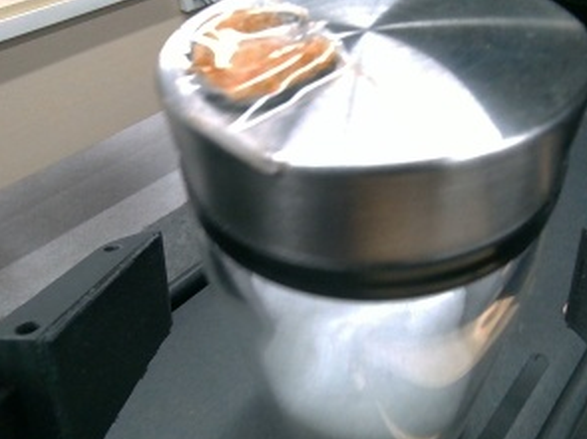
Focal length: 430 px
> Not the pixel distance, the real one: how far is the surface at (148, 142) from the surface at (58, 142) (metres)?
roughly 0.790 metres
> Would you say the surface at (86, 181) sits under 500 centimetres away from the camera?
yes
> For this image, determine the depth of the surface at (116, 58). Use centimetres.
roughly 124.4 centimetres
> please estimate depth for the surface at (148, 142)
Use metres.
roughly 2.077 metres
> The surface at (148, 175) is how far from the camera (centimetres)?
roughly 189.8 centimetres
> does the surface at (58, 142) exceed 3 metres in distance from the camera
no
